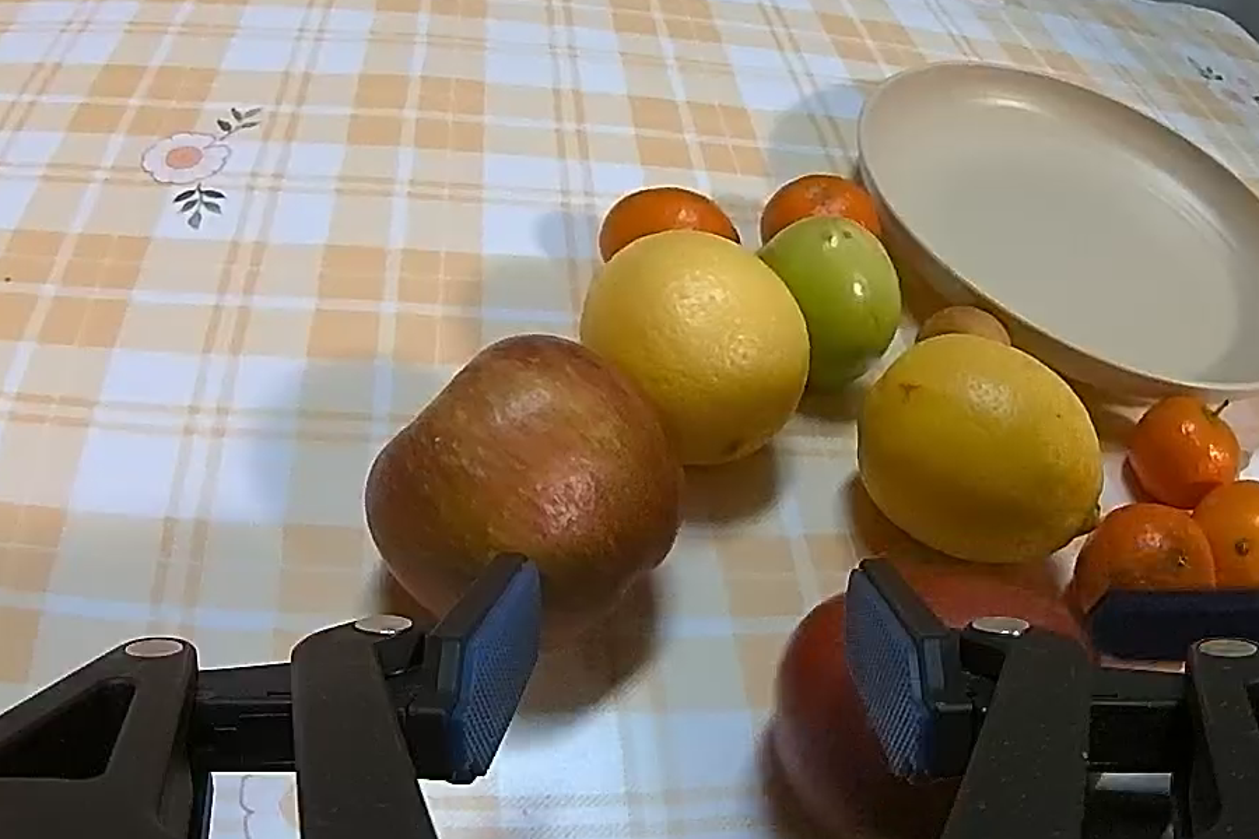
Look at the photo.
Question: In comparison to the beige plate at <1040, 197>, how is the brown apple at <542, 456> placed relative to the camera: farther or closer?
1. farther 2. closer
Answer: 2

Question: To place the beige plate at <1040, 197> at the green fruit at <837, 273>, which direction across the image would it travel, left or right?
1. right 2. left
Answer: 2

Question: To place the brown apple at the green fruit at <837, 273>, would a person move it down or up in the picture?
1. up 2. down
Answer: 1

Question: Pretend the robot grabs the brown apple and brings it to the beige plate at <1040, 197>. Does the gripper carry it left or right in the frame?
1. left 2. right
Answer: 2

Question: Does the brown apple have a width below 100mm?
1. Yes 2. No
Answer: 1

